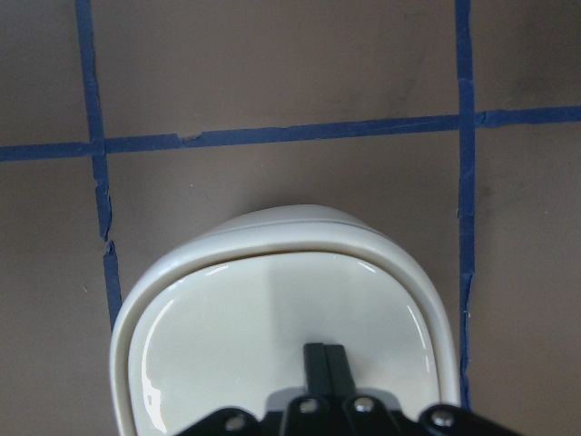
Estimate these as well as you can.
Input: 10 cm — is point (325, 175) closer than that to the camera? Yes or no?
Output: no
Input: 10 cm — is point (74, 248) closer than that to the camera? Yes or no?
Output: no
Input: 47 cm — is point (25, 43) closer than that to the camera? Yes or no?
Output: yes
Input: 43 cm — is point (253, 80) closer than that to the camera? Yes or no?
Output: yes
Input: 60 cm — is point (550, 34) closer than that to the camera? Yes or no?
Output: yes
Input: 64 cm — is point (113, 132) closer than that to the camera? Yes or no?
Output: yes
Input: 31 cm — is point (185, 383) closer than that to the camera? Yes or no?
Output: yes
